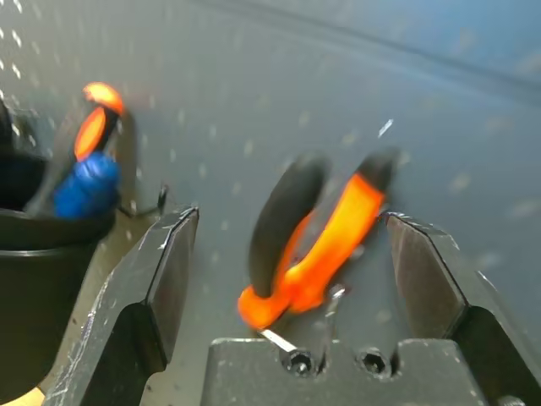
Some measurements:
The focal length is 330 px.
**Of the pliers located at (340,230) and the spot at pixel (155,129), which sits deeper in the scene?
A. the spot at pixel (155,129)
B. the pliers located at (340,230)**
A. the spot at pixel (155,129)

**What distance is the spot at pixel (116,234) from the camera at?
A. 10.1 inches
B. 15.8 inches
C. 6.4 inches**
A. 10.1 inches

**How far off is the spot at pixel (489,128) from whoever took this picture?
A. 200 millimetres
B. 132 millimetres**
B. 132 millimetres

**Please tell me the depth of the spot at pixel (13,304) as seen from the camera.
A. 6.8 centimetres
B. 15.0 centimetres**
B. 15.0 centimetres

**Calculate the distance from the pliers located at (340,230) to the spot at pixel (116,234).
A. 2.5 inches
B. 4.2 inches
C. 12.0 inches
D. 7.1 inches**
D. 7.1 inches

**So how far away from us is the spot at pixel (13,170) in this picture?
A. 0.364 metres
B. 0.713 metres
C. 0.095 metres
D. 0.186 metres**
D. 0.186 metres

